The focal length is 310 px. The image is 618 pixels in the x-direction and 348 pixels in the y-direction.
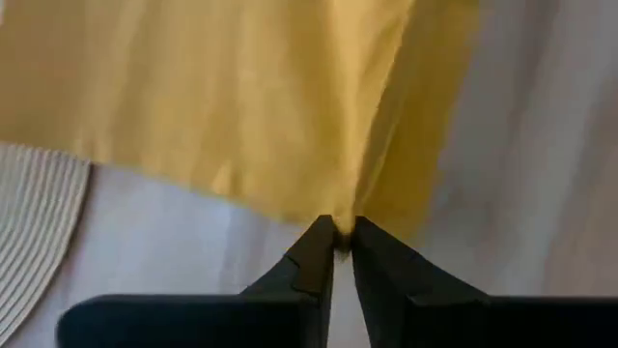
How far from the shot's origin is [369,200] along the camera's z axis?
13.6 cm

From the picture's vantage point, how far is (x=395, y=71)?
0.412ft

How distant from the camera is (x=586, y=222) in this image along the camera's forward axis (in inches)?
5.23

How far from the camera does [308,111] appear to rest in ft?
0.44

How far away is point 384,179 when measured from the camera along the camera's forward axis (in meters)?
0.14

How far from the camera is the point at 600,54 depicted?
12.8 centimetres

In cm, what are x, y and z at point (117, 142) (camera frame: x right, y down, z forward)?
(-9.6, -1.7, 15.4)

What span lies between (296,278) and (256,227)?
9.1 centimetres

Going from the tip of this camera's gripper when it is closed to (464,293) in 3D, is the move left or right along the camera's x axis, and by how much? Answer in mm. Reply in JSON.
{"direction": "right", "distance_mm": 19}

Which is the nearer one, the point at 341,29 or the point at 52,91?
the point at 341,29

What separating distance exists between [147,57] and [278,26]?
0.07 metres

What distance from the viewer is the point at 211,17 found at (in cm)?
14.1

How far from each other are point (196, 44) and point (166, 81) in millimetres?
23

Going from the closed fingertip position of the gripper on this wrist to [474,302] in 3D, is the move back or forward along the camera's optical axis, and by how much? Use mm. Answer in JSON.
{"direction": "back", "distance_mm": 70}

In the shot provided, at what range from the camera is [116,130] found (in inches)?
6.03

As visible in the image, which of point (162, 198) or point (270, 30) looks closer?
point (270, 30)

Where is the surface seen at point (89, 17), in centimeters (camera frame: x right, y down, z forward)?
(-10.6, -7.6, 14.8)

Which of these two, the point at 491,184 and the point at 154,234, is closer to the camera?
the point at 491,184

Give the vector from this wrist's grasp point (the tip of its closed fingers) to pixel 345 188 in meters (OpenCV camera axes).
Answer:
(0.004, -0.014, 0.025)

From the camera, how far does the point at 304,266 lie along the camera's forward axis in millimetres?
69

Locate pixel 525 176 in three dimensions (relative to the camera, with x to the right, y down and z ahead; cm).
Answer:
(9.3, 0.0, 13.5)

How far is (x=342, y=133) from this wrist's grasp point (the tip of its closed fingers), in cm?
4.5

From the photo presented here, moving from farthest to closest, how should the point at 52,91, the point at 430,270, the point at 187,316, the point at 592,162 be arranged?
the point at 52,91 → the point at 592,162 → the point at 430,270 → the point at 187,316

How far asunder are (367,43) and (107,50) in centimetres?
12.2

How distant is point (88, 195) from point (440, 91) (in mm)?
183

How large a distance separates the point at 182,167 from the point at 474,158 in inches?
5.31

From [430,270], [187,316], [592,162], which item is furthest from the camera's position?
[592,162]
